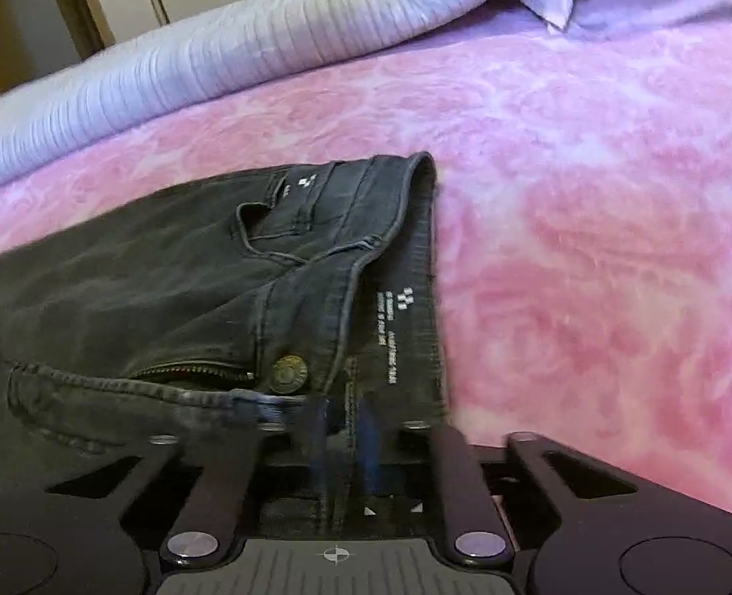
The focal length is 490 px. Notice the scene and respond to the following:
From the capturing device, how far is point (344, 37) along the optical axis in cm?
59.2

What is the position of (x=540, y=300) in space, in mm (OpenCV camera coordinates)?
(77, 2, 205)

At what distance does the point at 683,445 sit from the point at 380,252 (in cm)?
15.5

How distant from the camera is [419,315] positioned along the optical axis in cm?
20.6

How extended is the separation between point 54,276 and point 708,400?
398mm

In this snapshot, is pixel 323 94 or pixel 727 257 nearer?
pixel 727 257

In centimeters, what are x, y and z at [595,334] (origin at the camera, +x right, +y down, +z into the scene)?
(9.3, 1.5, 18.1)

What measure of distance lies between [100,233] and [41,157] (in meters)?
0.46

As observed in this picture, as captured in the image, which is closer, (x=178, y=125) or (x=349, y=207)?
(x=349, y=207)

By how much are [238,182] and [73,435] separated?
0.765 feet

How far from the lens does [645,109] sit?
13.20 inches

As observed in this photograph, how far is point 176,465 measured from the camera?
0.08m

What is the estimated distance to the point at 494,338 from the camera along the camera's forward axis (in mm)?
196

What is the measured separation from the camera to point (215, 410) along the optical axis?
5.98 inches

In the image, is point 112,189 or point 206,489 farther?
point 112,189

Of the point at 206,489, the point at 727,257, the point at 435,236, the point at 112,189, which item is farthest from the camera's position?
the point at 112,189

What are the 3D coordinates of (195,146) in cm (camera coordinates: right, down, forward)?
(-18.2, -16.2, 48.3)

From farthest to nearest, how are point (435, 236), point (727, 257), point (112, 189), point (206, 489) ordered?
point (112, 189) > point (435, 236) > point (727, 257) > point (206, 489)

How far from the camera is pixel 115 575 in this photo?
0.153ft

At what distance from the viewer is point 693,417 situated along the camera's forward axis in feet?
0.45

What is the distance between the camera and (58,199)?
500 mm

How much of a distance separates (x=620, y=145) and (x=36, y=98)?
875 mm

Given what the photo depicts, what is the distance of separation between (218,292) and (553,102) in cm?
32.2
